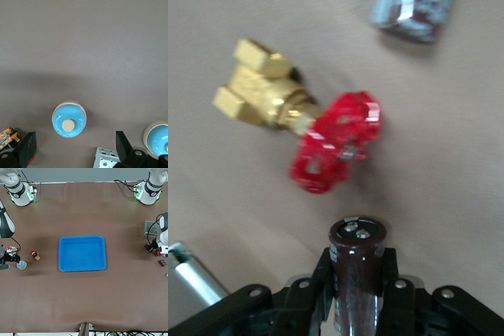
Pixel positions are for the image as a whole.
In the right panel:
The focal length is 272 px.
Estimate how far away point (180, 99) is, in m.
0.147
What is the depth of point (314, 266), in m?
0.173
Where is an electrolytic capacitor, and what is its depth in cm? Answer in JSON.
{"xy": [355, 241], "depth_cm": 13.4}
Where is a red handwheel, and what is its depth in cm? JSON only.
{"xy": [336, 139], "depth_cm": 10.5}
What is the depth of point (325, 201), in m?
0.160
